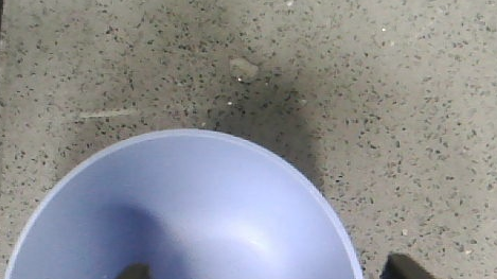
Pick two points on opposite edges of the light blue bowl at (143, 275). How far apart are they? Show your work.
True size ≈ 14.8 cm
Endpoints: (5, 275), (361, 275)
Apparent size = 361 − 5 = 356 px
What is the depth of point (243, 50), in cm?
29.8
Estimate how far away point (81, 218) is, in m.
0.246
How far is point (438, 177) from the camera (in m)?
0.268
